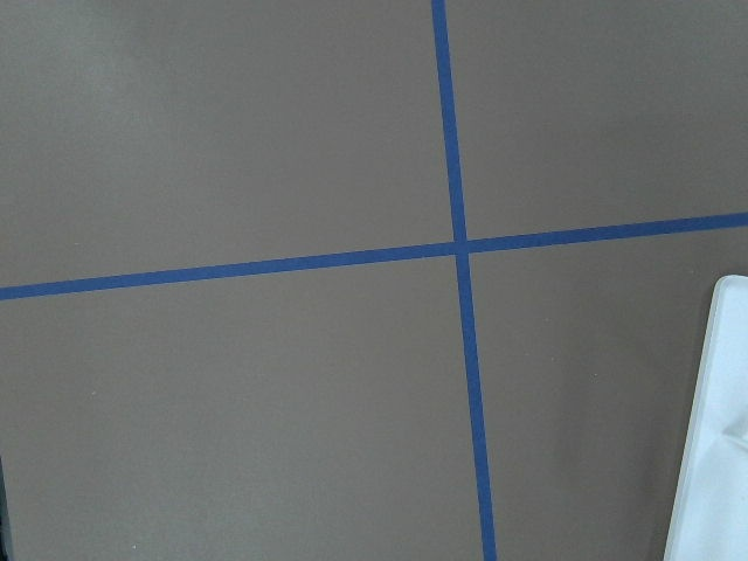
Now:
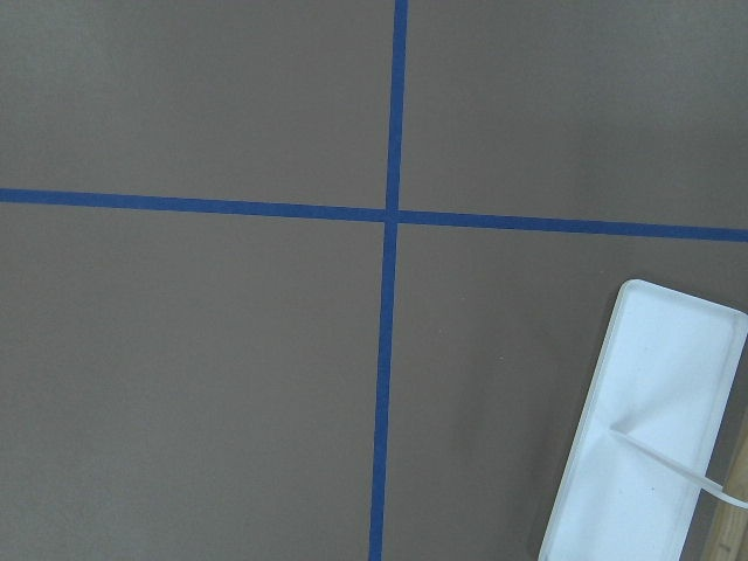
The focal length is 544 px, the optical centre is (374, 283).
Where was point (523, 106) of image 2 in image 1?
[582, 114]
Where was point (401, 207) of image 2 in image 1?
[469, 237]
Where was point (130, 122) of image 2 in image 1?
[201, 197]
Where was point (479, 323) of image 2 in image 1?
[567, 342]
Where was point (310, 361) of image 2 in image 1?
[401, 401]
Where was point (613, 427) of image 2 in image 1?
[725, 432]
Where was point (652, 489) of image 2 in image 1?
out of view
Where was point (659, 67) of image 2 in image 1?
[727, 45]
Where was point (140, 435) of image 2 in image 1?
[253, 487]
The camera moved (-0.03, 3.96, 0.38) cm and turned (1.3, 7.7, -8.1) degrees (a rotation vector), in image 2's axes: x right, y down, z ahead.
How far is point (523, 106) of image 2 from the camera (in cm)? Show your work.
Match in image 1: (582, 114)
Lens distortion: small
Without the rotation = (582, 114) rotated by (-1.3, -7.7, 8.1) degrees = (521, 159)
Parallax in y = 159 - 106 = 53 px
Pixels from centre = 159 - 283 = -124 px
Depth = (focal length * move down - pixels from centre * move ahead) / parallax = (544 * 3.96 - (-124) * 0.38) / 53 = (2154.24 - (-47.12)) / 53 = 2201.36 / 53 = 41.5 cm
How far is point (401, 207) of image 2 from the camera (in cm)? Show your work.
Match in image 1: (469, 237)
Lens distortion: small
Without the rotation = (469, 237) rotated by (-1.3, -7.7, 8.1) degrees = (400, 258)
Parallax in y = 258 - 207 = 51 px
Pixels from centre = 258 - 283 = -25 px
Depth = (focal length * move down - pixels from centre * move ahead) / parallax = (544 * 3.96 - (-25) * 0.38) / 51 = (2154.24 - (-9.5)) / 51 = 2163.74 / 51 = 42.4 cm
